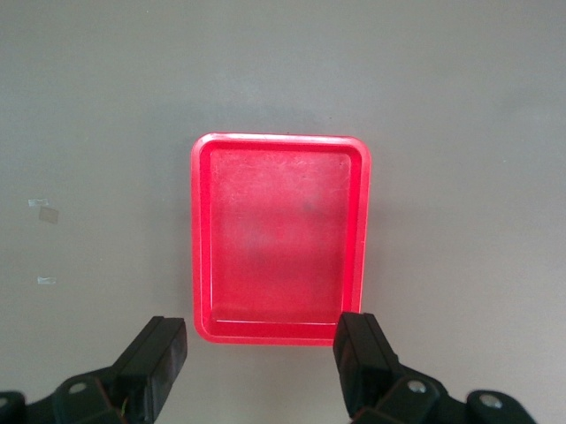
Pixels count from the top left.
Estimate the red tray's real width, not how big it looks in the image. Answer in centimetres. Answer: around 26.5 cm
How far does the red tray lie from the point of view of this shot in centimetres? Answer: around 53.8 cm
